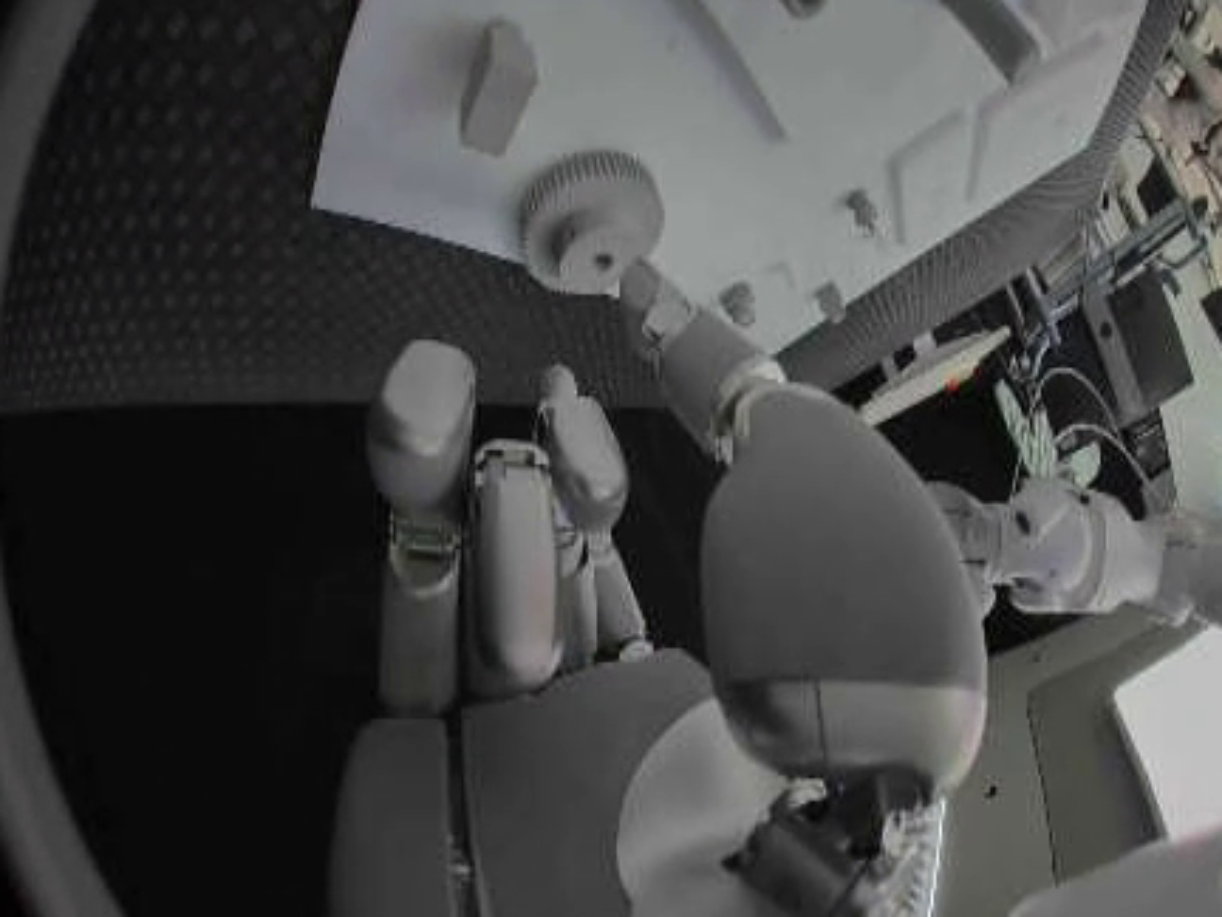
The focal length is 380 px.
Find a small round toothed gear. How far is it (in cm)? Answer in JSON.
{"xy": [586, 216], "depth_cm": 13.2}
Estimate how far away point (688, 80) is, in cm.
10.8
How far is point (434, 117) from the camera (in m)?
0.088
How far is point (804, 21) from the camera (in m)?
0.085
